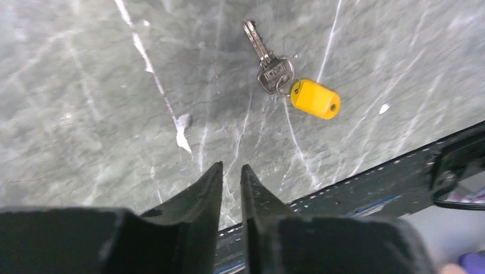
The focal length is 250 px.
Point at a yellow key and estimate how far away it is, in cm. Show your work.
Location: (315, 100)
Edge pixels: (309, 113), (321, 85)
Size in the image = √((321 - 309)² + (113 - 85)²) = 30 px
True size ≈ 2.2 cm
Depth = focal length × true size / size in the image = 250 × 2.2 / 30 = 18.3 cm
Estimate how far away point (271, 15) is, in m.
0.150
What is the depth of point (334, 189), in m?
0.265
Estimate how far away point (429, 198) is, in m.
0.335
